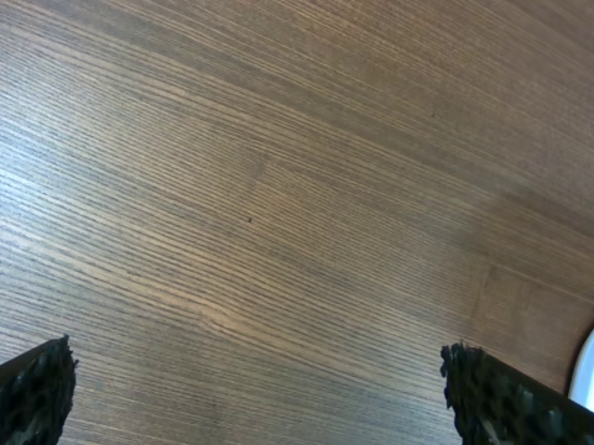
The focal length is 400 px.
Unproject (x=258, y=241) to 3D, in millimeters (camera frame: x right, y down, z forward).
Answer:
(-22, 11, 220)

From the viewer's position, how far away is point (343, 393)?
0.751ft

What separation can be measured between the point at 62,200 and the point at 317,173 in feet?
0.446

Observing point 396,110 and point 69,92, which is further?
point 396,110

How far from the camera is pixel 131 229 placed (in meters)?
0.199

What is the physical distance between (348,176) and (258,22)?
10.3cm

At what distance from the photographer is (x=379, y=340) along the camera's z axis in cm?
23.9

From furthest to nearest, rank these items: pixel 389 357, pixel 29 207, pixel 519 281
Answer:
pixel 519 281, pixel 389 357, pixel 29 207

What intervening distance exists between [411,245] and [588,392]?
0.147m

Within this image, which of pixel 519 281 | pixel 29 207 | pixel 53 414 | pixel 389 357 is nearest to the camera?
pixel 53 414

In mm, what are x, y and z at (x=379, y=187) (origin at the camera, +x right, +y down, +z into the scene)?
(49, -21, 248)

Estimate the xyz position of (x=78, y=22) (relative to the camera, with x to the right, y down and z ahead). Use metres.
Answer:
(-0.113, -0.103, 0.199)

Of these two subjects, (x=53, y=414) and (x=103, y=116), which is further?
(x=103, y=116)

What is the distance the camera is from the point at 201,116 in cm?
21.6

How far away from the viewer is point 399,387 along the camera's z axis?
0.789 feet

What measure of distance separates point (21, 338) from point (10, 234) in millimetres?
49

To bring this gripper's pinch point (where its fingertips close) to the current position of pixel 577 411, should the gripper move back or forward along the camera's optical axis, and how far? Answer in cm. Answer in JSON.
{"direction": "back", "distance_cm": 2.7}

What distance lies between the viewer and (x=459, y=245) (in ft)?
0.861

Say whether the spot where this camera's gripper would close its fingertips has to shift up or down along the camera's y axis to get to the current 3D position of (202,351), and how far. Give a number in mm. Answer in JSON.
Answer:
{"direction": "down", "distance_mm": 33}

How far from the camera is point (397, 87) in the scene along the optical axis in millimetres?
258

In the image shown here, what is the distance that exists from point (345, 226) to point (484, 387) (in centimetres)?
15.4

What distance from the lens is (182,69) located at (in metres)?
0.215

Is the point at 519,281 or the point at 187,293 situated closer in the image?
the point at 187,293

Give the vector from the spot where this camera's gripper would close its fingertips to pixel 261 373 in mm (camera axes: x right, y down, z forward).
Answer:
(-12, 47, 120)

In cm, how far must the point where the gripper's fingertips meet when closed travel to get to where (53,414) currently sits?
4.7

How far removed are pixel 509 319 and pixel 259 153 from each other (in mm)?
195

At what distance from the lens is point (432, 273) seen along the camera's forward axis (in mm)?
254
